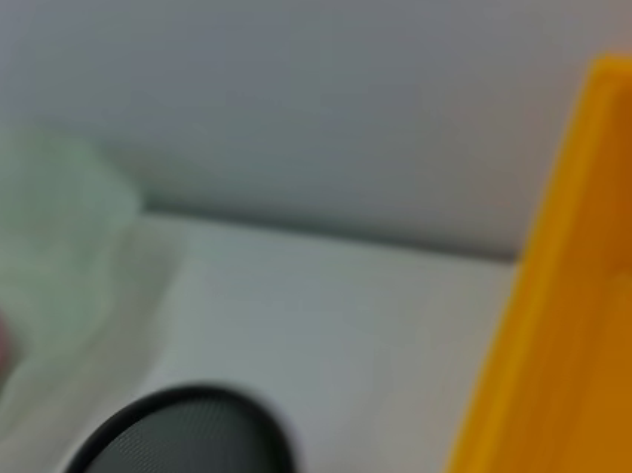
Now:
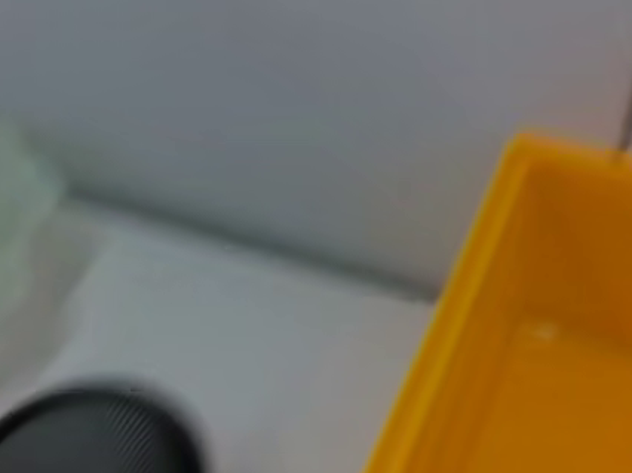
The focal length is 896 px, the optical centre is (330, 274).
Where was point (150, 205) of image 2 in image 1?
[225, 209]
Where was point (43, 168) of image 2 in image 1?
[116, 185]
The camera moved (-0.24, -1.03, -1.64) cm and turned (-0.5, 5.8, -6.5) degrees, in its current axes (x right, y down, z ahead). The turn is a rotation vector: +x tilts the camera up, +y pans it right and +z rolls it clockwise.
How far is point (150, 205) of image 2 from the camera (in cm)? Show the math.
Same point in image 1: (225, 209)
Lens distortion: small
Corrected for the turn = (225, 209) rotated by (0.5, -5.8, 6.5) degrees = (140, 183)
Disparity in y = 183 - 205 = -22 px
Pixels from centre = 183 - 274 = -91 px
Depth = (focal length × move down - pixels from centre × move ahead) / disparity = (896 × (-1.03) - (-91) × (-1.64)) / (-22) = (-922.88 - 149.24) / (-22) = -1072.12 / (-22) = 48.7 cm
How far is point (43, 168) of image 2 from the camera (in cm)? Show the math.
Same point in image 1: (116, 185)
Lens distortion: small
Corrected for the turn = (116, 185) rotated by (0.5, -5.8, 6.5) degrees = (30, 145)
Disparity in y = 145 - 168 = -23 px
Pixels from centre = 145 - 274 = -129 px
Depth = (focal length × move down - pixels from centre × move ahead) / disparity = (896 × (-1.03) - (-129) × (-1.64)) / (-23) = (-922.88 - 211.56) / (-23) = -1134.44 / (-23) = 49.3 cm
